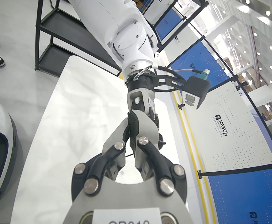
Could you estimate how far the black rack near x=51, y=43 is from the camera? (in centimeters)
Its depth is about 92.9 centimeters.
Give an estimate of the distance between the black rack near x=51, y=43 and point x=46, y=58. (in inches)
~7.2 inches
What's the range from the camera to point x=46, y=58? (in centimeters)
Close to 87.0 centimeters.
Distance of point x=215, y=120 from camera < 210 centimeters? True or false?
true
